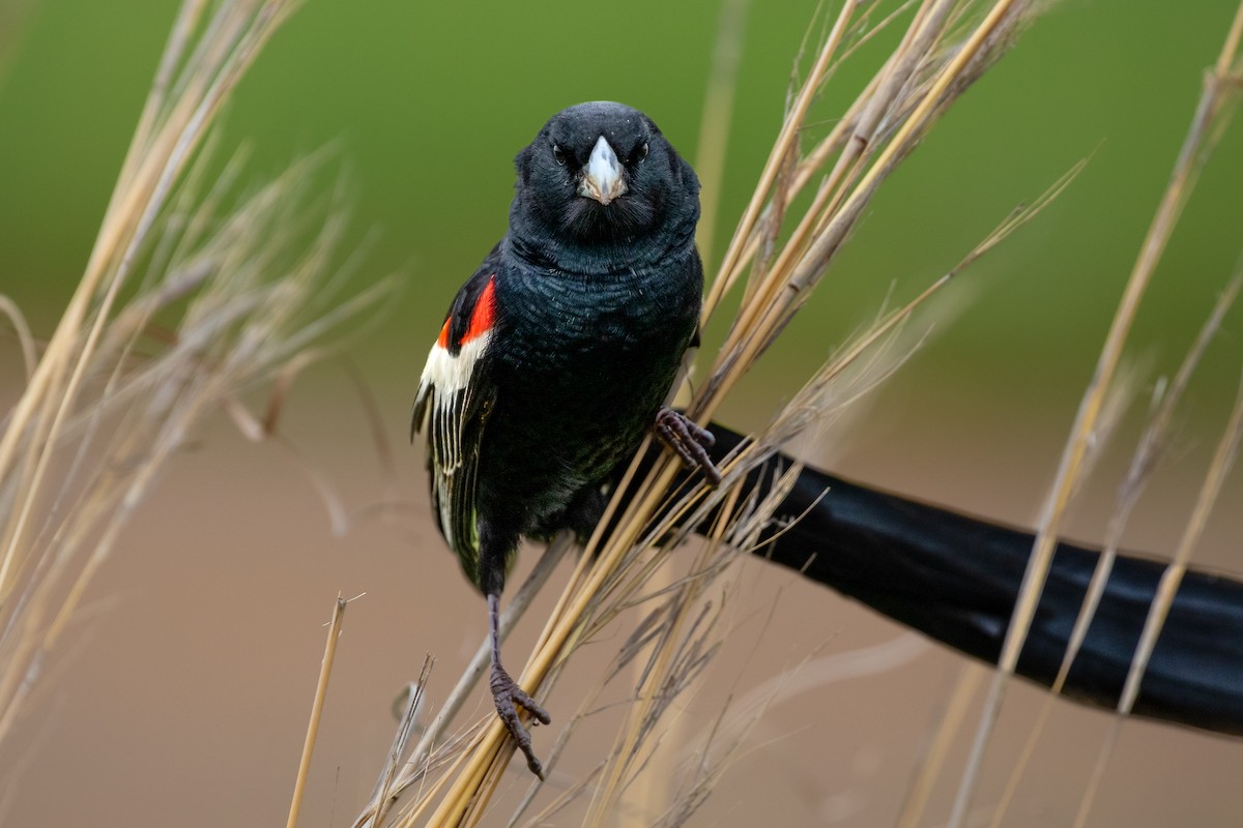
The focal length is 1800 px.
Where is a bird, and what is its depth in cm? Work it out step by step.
Location: (560, 354)
Edges: (506, 727), (635, 111)
Size in pixels = sqrt((635 - 506)**2 + (727 - 111)**2) = 629 px
Real size ~ 12.0 cm
Depth = focal length * real size / size in pixels = 1800 * 12.0 / 629 = 34.3 cm
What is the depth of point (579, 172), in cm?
33.4
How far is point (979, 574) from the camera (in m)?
0.324
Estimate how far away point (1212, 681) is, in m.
0.318
